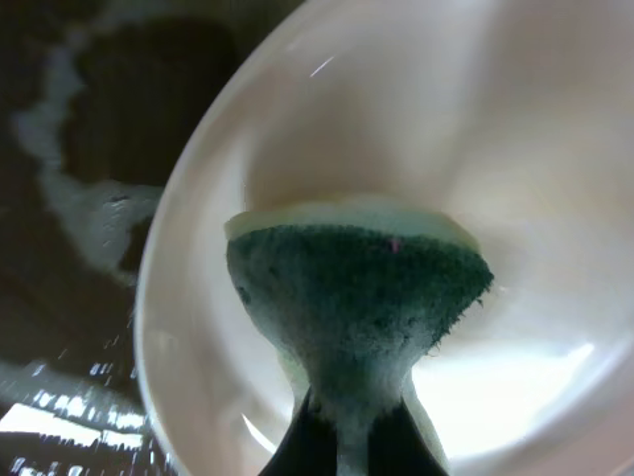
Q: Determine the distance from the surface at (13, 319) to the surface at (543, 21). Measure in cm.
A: 14.0 cm.
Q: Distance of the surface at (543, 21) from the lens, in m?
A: 0.095 m.
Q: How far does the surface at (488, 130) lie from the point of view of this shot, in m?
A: 0.103 m.
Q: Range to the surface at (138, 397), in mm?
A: 120 mm.
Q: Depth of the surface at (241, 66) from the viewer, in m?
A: 0.091 m.
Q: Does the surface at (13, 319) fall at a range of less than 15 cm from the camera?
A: Yes.
